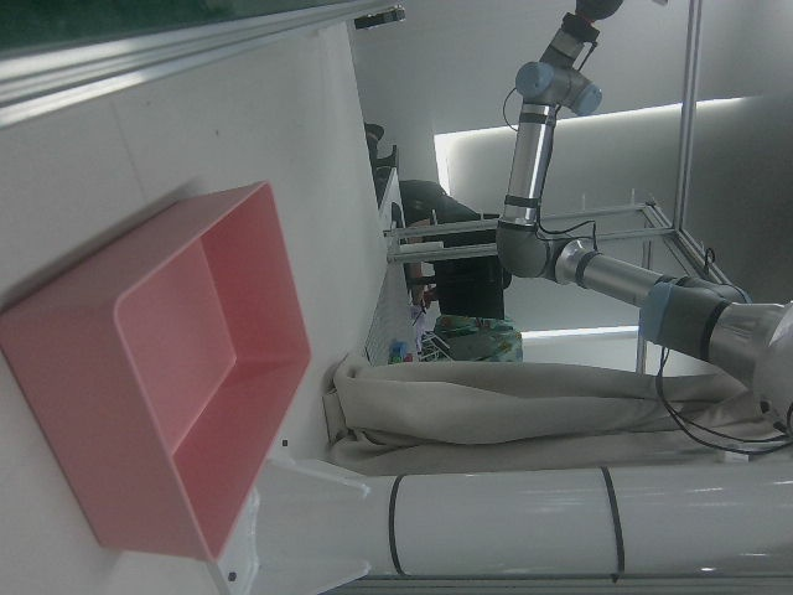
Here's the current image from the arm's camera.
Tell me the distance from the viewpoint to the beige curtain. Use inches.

41.7

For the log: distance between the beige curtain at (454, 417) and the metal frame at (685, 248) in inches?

37.7

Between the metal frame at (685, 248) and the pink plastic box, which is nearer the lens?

pink plastic box

